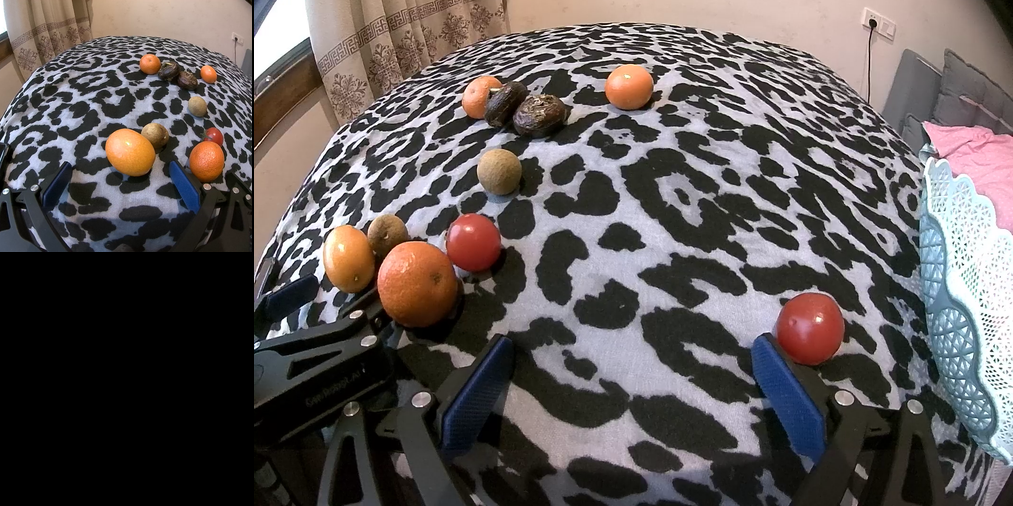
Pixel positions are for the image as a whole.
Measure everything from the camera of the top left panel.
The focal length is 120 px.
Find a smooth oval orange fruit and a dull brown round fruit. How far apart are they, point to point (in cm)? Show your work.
Smooth oval orange fruit: at (130, 152), depth ≈ 9.0 cm
Dull brown round fruit: at (155, 135), depth ≈ 10.8 cm
Difference across the image ≈ 2.7 cm
Depth difference = 10.8 - 9.0 = 1.8 cm
Total distance = √(difference across the image² + depth difference²) = √(2.7² + 1.8²) = 3.2 cm
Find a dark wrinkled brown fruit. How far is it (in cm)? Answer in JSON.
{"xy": [168, 70], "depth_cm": 16.9}
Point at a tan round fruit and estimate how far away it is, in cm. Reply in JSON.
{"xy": [197, 106], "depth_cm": 12.9}
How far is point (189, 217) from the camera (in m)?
0.070
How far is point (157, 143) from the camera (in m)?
0.110
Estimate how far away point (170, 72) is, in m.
0.168
